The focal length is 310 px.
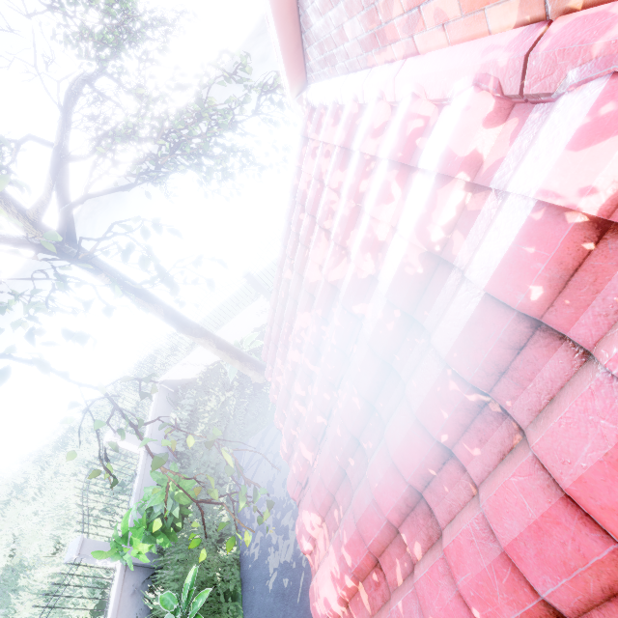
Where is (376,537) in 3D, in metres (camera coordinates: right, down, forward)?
(0.47, 1.61, 2.17)

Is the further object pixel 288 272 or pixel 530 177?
pixel 288 272

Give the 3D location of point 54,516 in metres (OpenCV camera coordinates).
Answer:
(-10.32, 8.40, 12.53)

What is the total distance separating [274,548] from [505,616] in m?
7.64

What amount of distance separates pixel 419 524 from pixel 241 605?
7750 millimetres

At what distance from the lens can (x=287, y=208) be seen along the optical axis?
16.2ft

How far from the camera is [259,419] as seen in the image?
10195 millimetres

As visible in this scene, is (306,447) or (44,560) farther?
(44,560)

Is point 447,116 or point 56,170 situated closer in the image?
point 447,116

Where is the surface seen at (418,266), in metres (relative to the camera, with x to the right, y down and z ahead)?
(0.67, -0.26, 1.88)

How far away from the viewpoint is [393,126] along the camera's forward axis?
2232mm

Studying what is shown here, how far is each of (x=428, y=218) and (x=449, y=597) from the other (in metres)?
1.95

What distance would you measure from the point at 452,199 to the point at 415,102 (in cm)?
83

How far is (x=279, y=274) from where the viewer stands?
17.8 feet

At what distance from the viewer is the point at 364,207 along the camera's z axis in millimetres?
2684

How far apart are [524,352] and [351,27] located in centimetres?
278

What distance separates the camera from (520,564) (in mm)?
1177

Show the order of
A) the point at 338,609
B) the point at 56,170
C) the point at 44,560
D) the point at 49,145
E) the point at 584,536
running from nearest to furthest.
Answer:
the point at 584,536 < the point at 338,609 < the point at 56,170 < the point at 49,145 < the point at 44,560

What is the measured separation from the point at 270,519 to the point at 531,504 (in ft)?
27.1

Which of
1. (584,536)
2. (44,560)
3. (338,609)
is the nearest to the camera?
(584,536)

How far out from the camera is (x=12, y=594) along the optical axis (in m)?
11.7

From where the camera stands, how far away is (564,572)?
1060 millimetres

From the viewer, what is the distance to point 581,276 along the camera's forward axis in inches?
44.1
